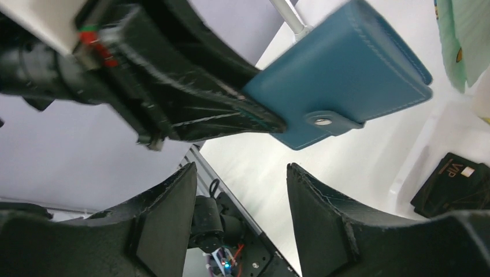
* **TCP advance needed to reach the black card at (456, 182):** 8 cm.
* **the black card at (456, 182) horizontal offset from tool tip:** 28 cm right.
